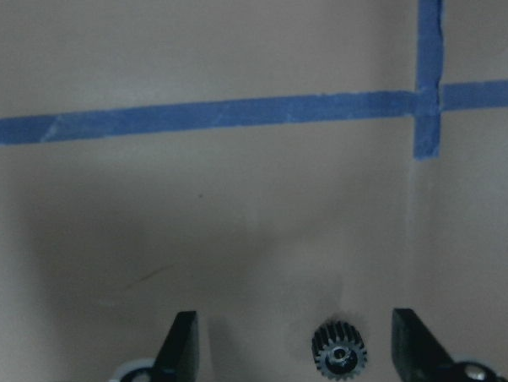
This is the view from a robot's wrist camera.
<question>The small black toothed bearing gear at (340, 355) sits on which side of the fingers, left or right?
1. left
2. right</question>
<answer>2</answer>
